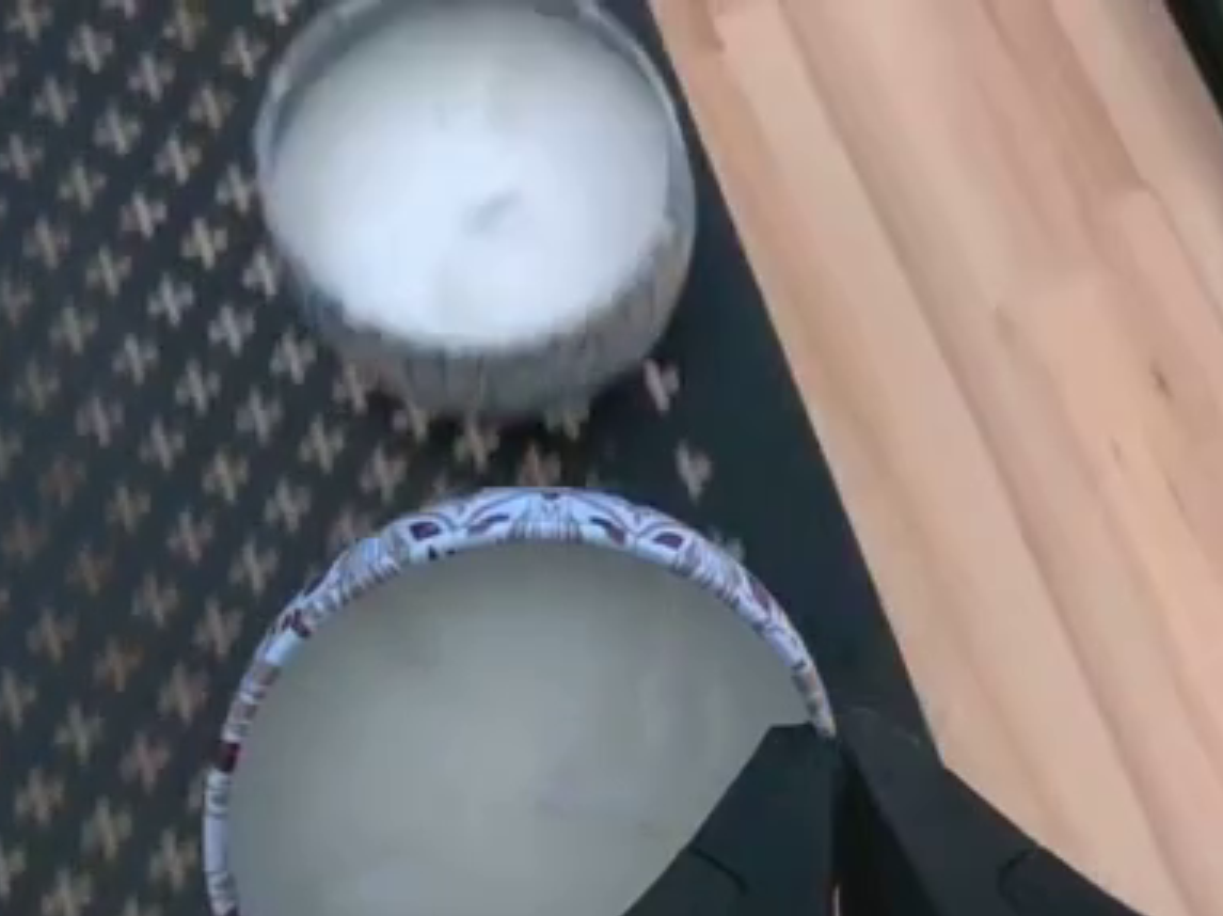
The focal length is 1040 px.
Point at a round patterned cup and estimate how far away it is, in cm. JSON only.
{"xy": [536, 369], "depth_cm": 14.3}
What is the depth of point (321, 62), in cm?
14.4
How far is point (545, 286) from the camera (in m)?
0.142
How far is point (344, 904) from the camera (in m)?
0.114
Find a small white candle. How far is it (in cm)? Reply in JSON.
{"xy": [472, 148], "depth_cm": 14.7}
